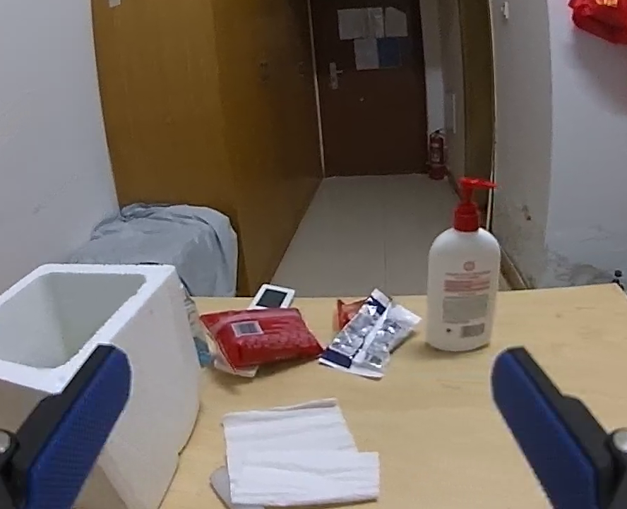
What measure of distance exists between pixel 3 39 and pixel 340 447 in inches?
61.62

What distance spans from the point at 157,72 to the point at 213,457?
164.7 centimetres

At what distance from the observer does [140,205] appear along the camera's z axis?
72.71 inches

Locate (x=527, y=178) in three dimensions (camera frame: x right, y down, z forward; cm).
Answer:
(94.4, -32.3, 171.9)

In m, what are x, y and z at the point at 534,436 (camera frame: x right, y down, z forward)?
(0.050, 0.042, 0.084)

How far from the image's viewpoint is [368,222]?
3.045 metres

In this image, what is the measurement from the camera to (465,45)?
2.589 meters

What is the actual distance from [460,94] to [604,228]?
1.820m

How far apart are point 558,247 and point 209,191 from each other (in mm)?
1462

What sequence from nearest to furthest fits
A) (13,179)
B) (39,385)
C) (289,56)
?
(39,385), (13,179), (289,56)

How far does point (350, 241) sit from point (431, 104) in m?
1.934

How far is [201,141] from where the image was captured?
1699 mm

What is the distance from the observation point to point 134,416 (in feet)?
0.955

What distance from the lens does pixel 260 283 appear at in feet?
7.001

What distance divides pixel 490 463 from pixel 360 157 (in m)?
3.978

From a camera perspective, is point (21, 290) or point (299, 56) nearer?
point (21, 290)

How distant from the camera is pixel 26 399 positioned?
228mm

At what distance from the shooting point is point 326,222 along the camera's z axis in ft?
10.223

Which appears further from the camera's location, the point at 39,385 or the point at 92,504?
the point at 92,504

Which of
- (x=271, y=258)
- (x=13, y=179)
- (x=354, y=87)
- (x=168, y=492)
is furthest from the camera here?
(x=354, y=87)

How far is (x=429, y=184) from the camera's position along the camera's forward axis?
3779mm

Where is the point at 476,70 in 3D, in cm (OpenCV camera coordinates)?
(112.7, -125.1, 263.4)

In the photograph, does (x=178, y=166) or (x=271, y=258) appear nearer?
(x=178, y=166)
